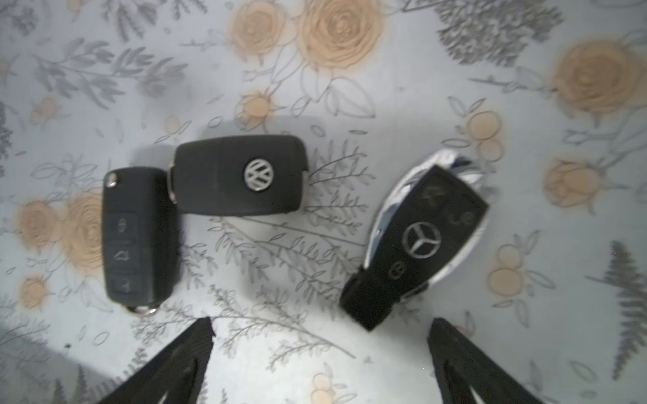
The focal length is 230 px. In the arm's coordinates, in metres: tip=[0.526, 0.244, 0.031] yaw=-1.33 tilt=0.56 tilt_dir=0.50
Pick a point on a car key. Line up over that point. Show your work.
Car key: pixel (140, 213)
Where the gripper would land: (325, 319)
Error right in the picture ≈ -0.085 m
Error up in the picture ≈ 0.045 m
Picture right, in the arm's axes = (cos(yaw), sin(yaw)) = (cos(-1.33), sin(-1.33)) = (0.238, -0.971)
Picture up, in the arm's axes = (-sin(yaw), cos(yaw)) = (0.971, 0.238)
Move = error right × picture right + error up × picture up = -0.085 × (0.238, -0.971) + 0.045 × (0.971, 0.238) = (0.023, 0.093) m
Target = tip + move = (0.526, 0.244) + (0.023, 0.093) = (0.549, 0.337) m
Length of the move = √(0.023² + 0.093²) = 0.096 m
Lined up already (within 0.02 m)? 0.096 ≥ 0.02, so no
